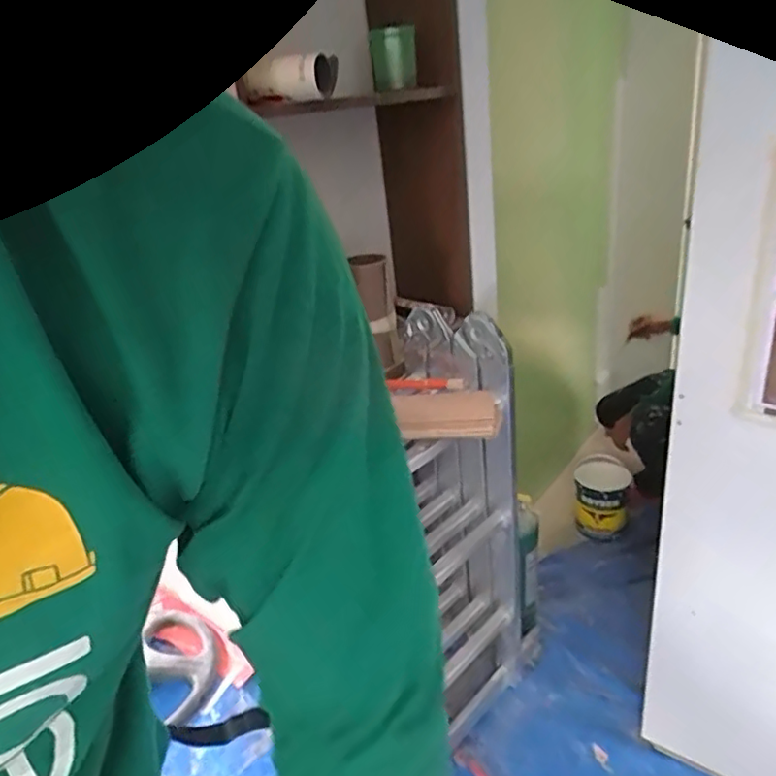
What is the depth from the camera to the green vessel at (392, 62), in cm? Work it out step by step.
Edges: (392, 24), (392, 90)
Physical span across the view ≈ 14.6 cm
Span in the image = 90 - 24 = 66 px
Focal length ≈ 610 px
Distance = focal length * physical span / span in the image = 610 * 14.6 / 66 = 134.9 cm
